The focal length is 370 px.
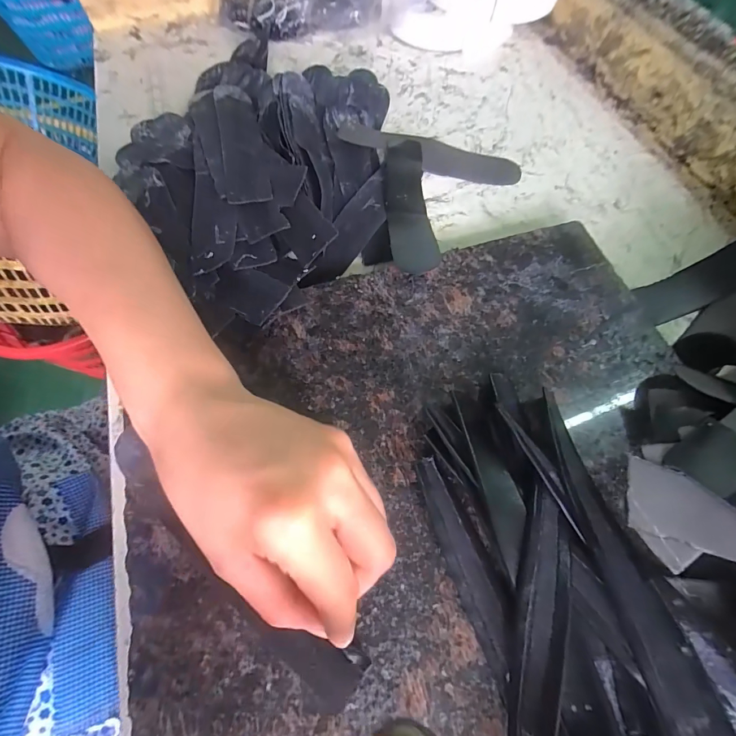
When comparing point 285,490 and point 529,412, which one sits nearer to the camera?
point 285,490

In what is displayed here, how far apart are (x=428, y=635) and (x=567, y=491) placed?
0.340 feet

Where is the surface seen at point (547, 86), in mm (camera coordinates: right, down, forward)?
(193, -302, 398)

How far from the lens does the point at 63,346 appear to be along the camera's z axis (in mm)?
882

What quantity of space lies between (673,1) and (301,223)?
379 millimetres

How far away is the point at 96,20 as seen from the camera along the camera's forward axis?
468 millimetres

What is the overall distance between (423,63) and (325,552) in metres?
0.52

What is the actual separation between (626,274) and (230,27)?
0.56 metres

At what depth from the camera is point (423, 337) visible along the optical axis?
25.6cm

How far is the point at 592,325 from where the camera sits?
255 millimetres

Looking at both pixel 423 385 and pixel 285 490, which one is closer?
pixel 285 490

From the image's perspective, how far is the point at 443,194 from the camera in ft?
1.12

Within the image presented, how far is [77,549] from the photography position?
0.910 feet

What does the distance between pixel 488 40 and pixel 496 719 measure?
0.59m

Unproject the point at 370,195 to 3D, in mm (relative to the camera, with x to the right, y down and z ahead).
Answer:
(2, -154, 330)

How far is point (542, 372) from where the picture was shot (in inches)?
9.56

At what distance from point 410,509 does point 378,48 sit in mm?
524

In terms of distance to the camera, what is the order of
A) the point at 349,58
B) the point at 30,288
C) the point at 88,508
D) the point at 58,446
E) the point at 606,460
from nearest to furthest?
the point at 606,460, the point at 88,508, the point at 58,446, the point at 349,58, the point at 30,288

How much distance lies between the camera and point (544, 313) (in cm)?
26.1

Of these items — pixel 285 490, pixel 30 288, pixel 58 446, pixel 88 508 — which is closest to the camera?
pixel 285 490

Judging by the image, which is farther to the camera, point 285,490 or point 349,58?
point 349,58

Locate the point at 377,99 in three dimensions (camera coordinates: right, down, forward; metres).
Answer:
(0.010, -0.280, 0.387)

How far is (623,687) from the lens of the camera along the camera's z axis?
0.544 ft
